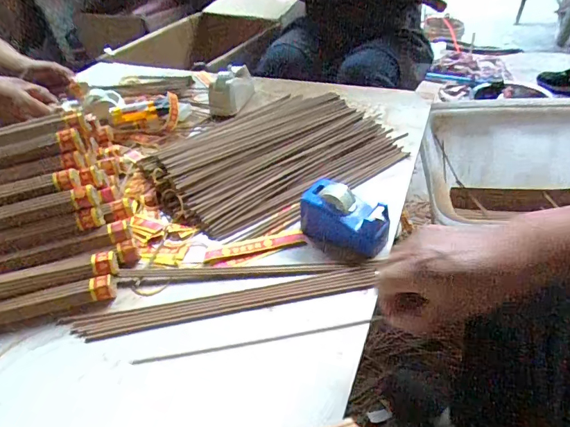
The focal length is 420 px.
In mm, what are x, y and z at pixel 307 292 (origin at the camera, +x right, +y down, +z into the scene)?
(24, 82, 437)

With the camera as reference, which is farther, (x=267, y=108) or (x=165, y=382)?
(x=267, y=108)

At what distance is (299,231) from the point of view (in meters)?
0.51

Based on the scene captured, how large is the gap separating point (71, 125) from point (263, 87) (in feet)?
1.38

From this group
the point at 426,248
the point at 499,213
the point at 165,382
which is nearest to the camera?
the point at 426,248

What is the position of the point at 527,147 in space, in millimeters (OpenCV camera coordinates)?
(566, -155, 974)

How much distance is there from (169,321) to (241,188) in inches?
8.40

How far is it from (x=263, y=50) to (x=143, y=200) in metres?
0.68

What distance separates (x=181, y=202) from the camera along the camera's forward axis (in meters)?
0.54

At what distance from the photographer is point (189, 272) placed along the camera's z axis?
1.543 feet

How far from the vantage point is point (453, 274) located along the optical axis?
0.30m

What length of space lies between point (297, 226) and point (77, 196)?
10.06 inches

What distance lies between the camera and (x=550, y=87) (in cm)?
156.6

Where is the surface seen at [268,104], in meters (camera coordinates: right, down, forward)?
(-0.032, -0.203, 0.775)

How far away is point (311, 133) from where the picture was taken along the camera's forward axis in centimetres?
62.4

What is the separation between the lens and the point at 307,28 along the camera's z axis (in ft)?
3.41

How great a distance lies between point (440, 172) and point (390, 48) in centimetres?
30.4

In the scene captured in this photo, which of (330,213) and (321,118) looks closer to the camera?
(330,213)

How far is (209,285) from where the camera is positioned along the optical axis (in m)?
0.45

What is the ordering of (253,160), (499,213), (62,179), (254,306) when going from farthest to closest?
1. (499,213)
2. (253,160)
3. (62,179)
4. (254,306)

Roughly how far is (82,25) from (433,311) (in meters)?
2.31

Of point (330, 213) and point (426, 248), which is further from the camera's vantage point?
point (330, 213)

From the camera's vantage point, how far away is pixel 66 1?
201.1 centimetres
